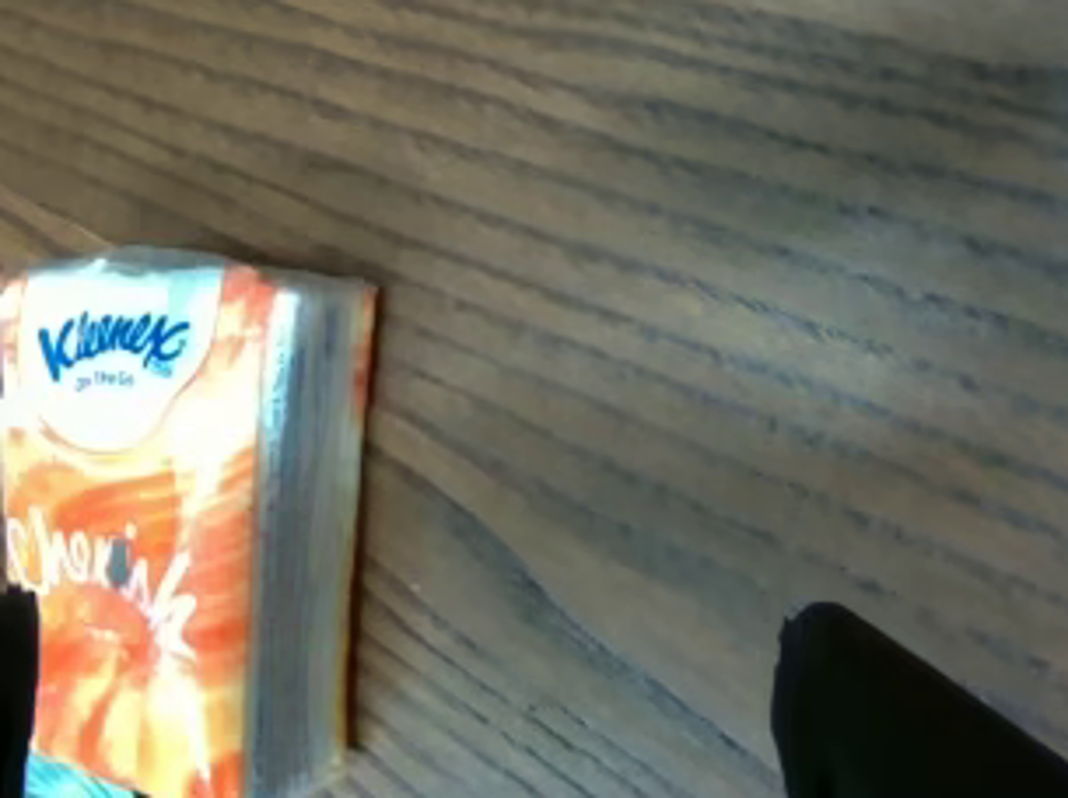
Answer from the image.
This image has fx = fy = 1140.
<question>What's the depth to the orange tissue pack? Use a full sentence.</question>
<answer>Along the camera's viewing axis, the orange tissue pack is 15.1 cm out.</answer>
<question>Roughly how long would you say the orange tissue pack is? Use a full sentence.</question>
<answer>The overall length of the orange tissue pack works out to 7.4 cm.</answer>
<question>Determine whether the orange tissue pack is wider than 2.4 cm. Return a boolean.</question>
<answer>True</answer>
